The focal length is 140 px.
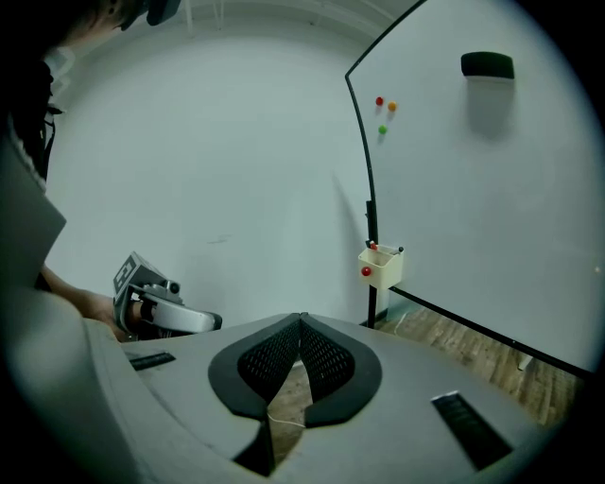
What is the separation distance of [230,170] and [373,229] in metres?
0.76

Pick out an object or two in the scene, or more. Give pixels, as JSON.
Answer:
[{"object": "cream holder", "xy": [382, 267]}, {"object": "black eraser", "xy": [487, 65]}]

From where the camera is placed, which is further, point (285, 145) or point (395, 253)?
point (285, 145)

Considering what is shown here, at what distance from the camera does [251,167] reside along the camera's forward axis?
0.71 m

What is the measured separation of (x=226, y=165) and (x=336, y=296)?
3.563 ft

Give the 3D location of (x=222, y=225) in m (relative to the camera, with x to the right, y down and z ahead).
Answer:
(-0.431, -0.083, 0.700)

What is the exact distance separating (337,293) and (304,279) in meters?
0.29

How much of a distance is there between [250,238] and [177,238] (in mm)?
409

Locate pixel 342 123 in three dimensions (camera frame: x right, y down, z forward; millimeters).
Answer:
(286, -861, 854)

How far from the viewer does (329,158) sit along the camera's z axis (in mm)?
852

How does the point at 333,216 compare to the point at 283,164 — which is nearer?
the point at 283,164

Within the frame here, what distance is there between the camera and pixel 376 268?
0.40m

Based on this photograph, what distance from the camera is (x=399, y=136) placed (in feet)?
1.04

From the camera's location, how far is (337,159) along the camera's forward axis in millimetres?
872

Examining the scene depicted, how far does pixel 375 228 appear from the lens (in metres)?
0.49

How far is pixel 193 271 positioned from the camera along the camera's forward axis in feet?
2.19

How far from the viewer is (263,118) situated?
689 mm

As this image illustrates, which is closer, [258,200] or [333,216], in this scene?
[258,200]
